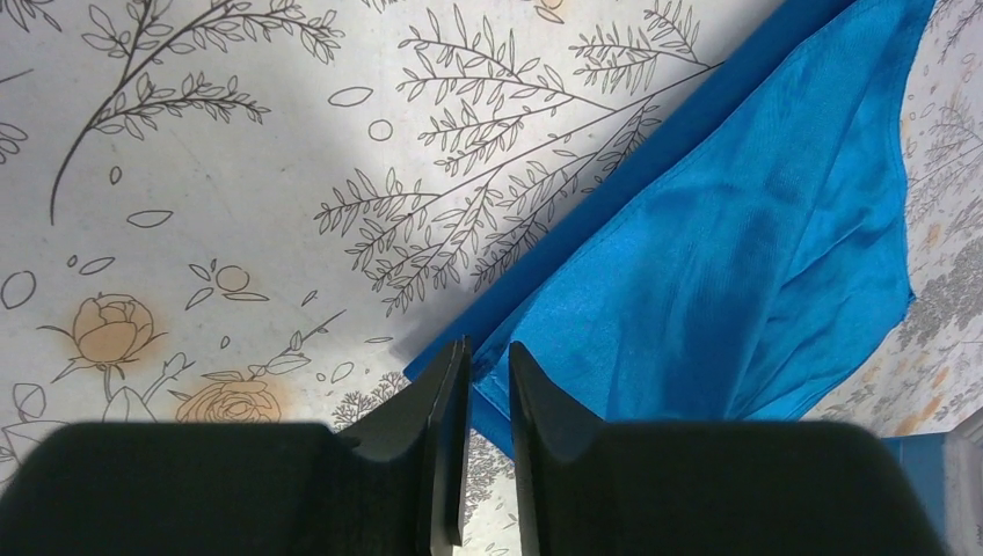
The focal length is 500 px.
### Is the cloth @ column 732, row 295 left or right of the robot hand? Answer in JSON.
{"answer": "right"}

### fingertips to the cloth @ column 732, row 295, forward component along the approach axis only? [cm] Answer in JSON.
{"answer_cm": 4.9}

